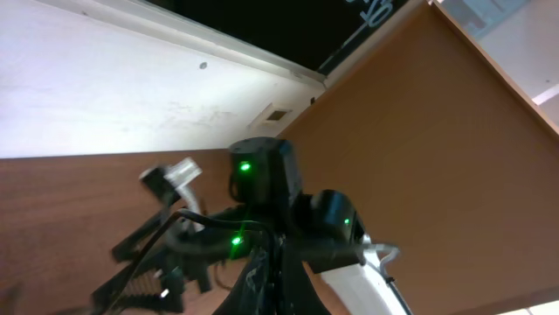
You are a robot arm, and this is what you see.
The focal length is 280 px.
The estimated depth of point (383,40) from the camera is 96 cm.
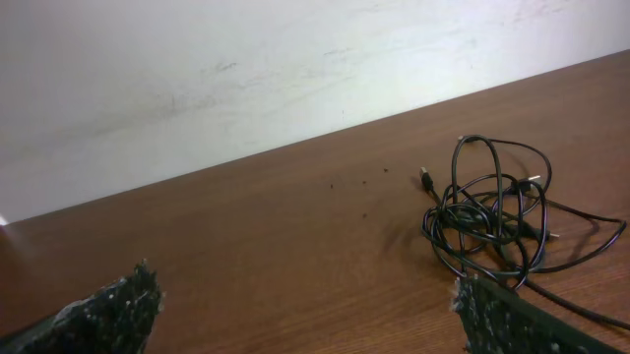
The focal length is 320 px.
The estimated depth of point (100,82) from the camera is 54 cm.
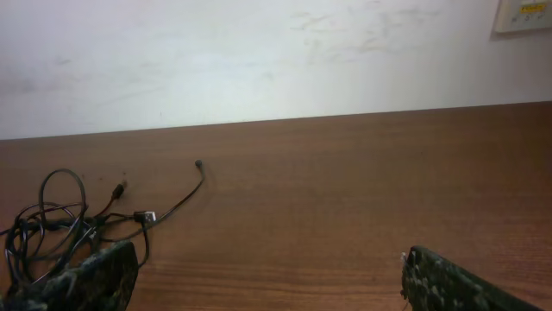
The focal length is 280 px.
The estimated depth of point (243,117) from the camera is 64 cm.
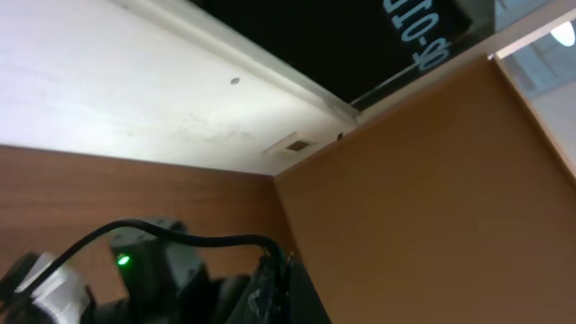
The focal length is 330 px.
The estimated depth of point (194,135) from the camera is 75 cm.
